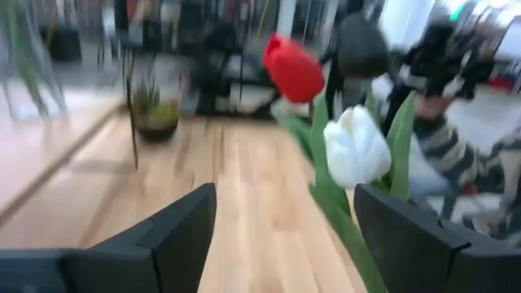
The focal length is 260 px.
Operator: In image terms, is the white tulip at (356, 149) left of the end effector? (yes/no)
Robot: No
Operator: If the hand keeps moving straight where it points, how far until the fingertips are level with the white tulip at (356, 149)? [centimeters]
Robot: Around 3.2 cm forward.
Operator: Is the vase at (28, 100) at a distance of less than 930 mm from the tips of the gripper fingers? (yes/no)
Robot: Yes
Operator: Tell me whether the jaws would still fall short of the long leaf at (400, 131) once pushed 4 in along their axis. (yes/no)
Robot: No
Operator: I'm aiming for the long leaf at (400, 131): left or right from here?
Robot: right
